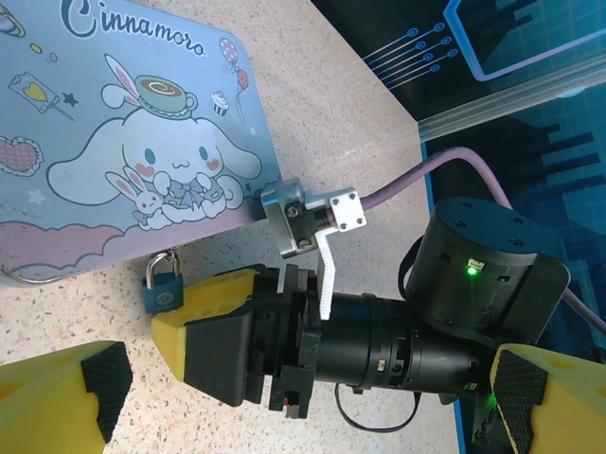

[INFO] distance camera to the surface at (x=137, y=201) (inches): 6.8
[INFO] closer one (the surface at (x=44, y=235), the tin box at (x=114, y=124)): surface at (x=44, y=235)
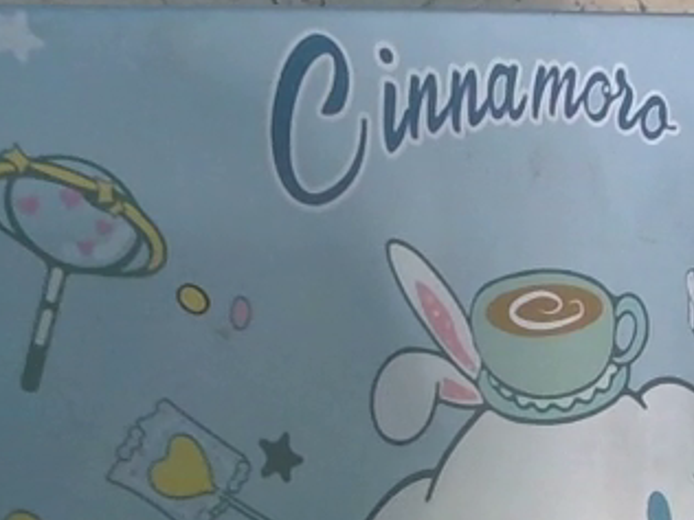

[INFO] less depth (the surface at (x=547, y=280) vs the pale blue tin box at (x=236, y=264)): pale blue tin box at (x=236, y=264)
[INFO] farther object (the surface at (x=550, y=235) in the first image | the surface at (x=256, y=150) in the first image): surface at (x=256, y=150) in the first image
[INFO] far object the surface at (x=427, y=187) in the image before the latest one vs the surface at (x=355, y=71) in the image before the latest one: surface at (x=427, y=187) in the image before the latest one
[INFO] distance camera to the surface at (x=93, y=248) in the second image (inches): 3.5
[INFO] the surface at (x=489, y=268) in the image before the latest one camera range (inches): 6.8
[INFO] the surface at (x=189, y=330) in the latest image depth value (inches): 3.8
